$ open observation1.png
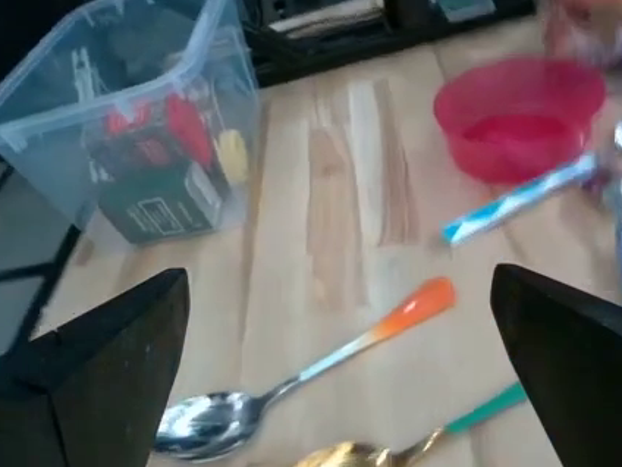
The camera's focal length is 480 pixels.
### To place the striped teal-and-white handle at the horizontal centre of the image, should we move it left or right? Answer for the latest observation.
Left

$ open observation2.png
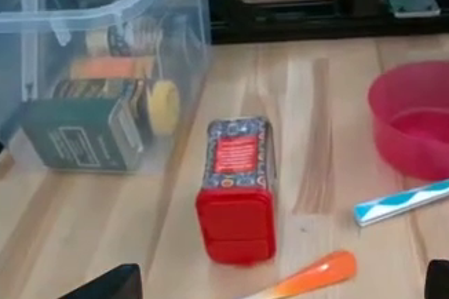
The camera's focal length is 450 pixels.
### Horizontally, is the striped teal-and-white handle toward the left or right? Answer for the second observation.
Right

